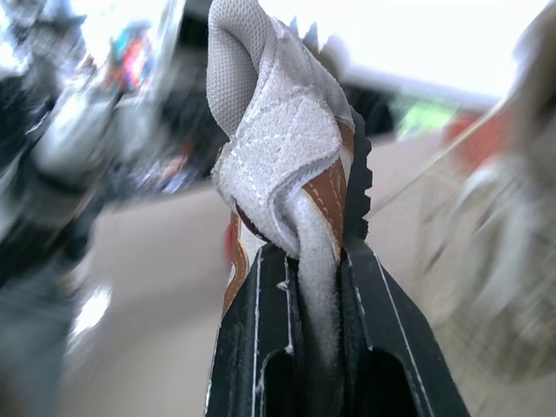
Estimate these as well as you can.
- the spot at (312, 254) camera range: 2.7 in
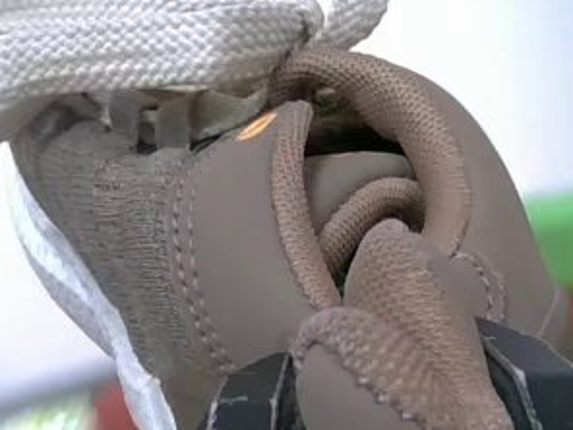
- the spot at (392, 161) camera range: 4.4 in
